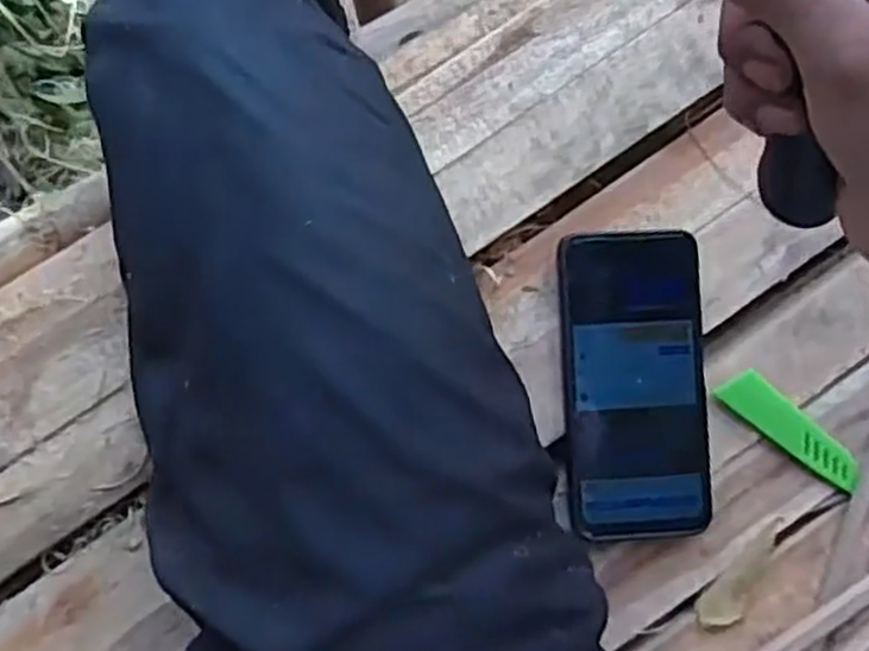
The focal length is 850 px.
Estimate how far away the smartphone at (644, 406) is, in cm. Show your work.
Edges: (626, 232), (642, 539)
Real size across the line of sight ≈ 17.6 cm
Size in the image = √((642 - 626)² + (539 - 232)²) = 307 px
Distance from the camera = focal length × real size / size in the image = 850 × 17.6 / 307 = 48.7 cm
